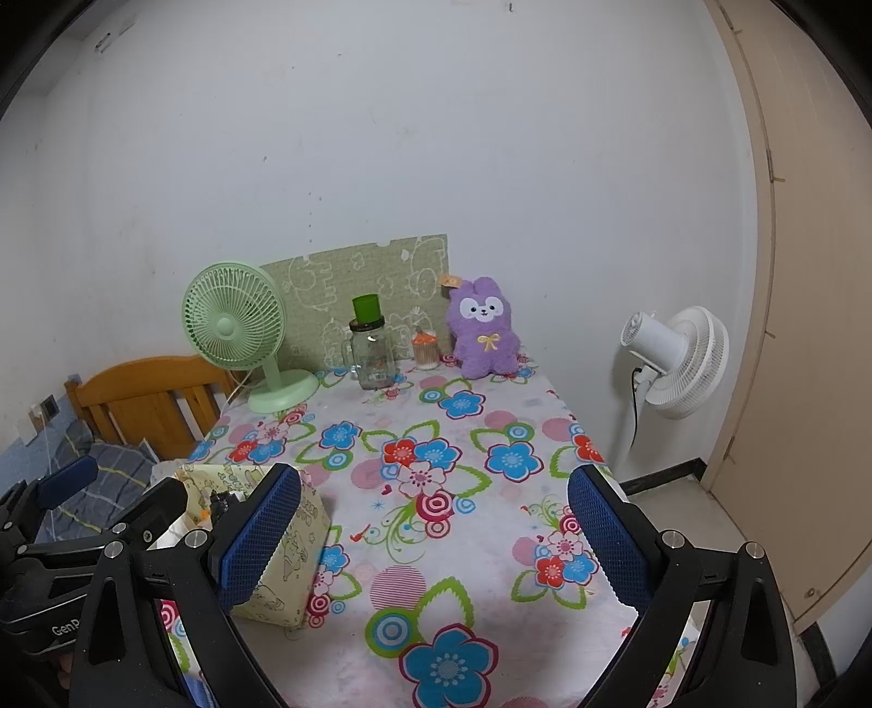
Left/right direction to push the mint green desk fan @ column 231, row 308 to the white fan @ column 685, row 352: right.
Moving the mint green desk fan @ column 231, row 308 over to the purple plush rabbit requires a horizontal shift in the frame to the right.
